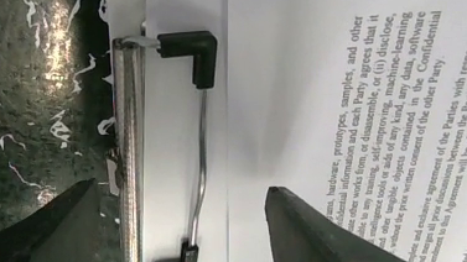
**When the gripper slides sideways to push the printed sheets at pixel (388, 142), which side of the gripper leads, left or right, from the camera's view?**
Right

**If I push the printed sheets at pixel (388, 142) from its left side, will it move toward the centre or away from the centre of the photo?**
Away from the centre

